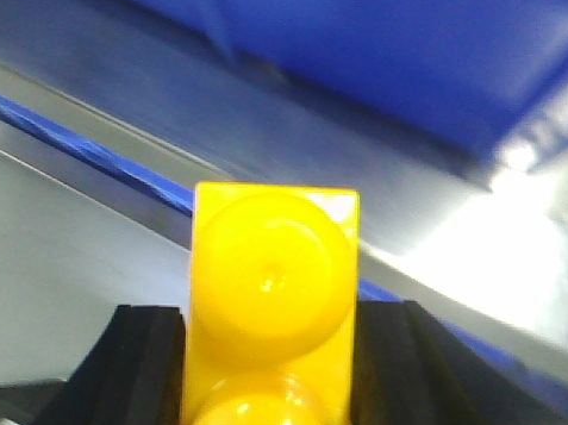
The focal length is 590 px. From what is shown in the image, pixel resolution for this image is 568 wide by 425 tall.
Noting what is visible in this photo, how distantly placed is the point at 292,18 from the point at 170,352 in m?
0.125

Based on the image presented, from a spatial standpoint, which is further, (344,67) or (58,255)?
(58,255)

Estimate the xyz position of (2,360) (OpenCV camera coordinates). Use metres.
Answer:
(-0.506, 0.266, 1.072)

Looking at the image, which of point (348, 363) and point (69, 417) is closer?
point (69, 417)

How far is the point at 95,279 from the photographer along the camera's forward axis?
3.629 ft

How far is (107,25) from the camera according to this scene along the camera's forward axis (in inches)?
9.11

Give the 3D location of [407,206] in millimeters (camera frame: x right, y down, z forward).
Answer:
(44, -2, 213)

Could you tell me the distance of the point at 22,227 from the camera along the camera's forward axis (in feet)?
3.830

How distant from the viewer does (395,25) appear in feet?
0.548

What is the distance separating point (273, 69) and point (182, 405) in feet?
0.488

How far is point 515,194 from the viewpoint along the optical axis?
0.713ft

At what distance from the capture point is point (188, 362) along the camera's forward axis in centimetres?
10.2

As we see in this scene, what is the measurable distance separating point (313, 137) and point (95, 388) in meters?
0.147

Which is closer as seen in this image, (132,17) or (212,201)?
(212,201)

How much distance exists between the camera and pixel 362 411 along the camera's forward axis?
10.0cm

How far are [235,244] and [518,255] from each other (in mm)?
146

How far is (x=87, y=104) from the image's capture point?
8.87 inches
